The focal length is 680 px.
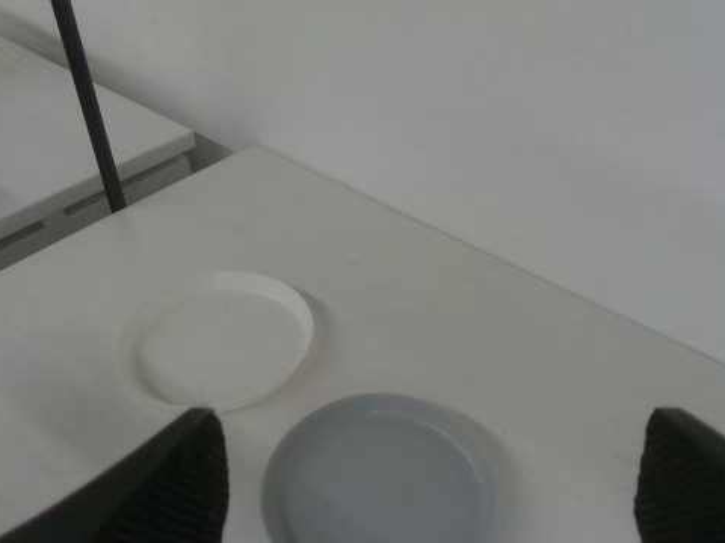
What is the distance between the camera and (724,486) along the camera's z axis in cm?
8.8

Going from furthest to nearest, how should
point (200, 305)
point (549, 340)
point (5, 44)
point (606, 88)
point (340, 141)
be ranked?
point (5, 44) > point (340, 141) > point (200, 305) > point (549, 340) > point (606, 88)

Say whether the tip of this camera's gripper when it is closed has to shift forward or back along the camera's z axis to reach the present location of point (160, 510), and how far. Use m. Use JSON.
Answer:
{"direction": "back", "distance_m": 0.029}

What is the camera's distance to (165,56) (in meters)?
1.066

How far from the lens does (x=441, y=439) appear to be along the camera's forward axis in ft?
1.912

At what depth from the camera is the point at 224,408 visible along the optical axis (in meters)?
0.615

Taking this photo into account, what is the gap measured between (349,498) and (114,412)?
233 millimetres

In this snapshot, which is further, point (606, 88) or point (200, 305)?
point (200, 305)

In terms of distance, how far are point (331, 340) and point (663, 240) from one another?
333 mm

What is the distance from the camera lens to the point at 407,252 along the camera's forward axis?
0.780m

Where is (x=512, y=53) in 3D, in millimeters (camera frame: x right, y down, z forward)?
(142, -206, 641)

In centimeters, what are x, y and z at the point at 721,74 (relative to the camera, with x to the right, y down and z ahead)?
(28.0, -15.4, 52.2)

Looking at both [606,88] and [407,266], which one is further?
[407,266]

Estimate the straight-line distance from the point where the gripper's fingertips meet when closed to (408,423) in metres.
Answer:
0.491

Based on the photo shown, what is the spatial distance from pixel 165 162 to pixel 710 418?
0.778m

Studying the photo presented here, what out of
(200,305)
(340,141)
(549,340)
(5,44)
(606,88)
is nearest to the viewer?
(606,88)

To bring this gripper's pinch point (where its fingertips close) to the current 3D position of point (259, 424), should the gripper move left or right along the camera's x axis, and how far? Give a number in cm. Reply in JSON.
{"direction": "left", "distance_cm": 10.4}

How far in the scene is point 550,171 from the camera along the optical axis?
0.681 m

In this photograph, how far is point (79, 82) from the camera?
30.11 inches

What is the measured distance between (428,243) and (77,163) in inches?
19.22

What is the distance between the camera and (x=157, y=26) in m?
1.035

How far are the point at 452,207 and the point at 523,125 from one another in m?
0.153

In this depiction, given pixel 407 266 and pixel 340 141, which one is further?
pixel 340 141

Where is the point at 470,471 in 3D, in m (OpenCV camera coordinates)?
(0.089, 0.165, 0.560)

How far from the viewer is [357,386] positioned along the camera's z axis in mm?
636

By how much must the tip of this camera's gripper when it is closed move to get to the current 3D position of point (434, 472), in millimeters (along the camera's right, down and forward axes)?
(45, 134, 442)

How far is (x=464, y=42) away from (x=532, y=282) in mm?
261
